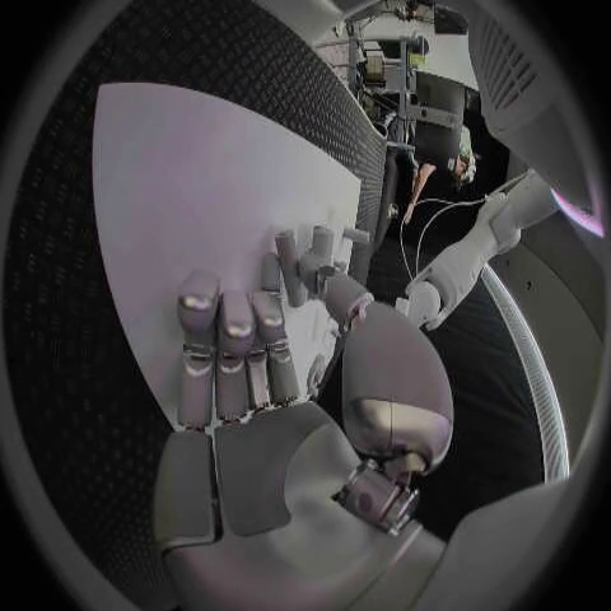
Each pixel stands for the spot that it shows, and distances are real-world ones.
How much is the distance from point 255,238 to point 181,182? 6.2 cm.
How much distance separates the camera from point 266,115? 9.3 cm.
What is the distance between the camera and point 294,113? 11.4 cm.
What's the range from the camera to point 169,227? 6.7 cm.
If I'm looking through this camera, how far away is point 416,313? 37.0 cm.
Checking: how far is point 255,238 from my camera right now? 12.1 cm.
